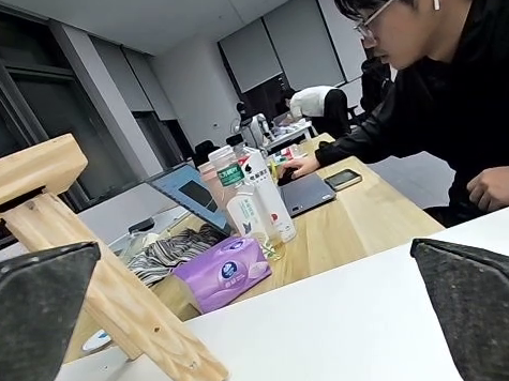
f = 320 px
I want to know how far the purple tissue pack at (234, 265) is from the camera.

47.7 cm

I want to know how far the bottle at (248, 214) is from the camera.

53.6 cm

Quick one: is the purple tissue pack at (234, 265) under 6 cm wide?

no

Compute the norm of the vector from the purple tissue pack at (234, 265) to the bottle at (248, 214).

10.1 cm

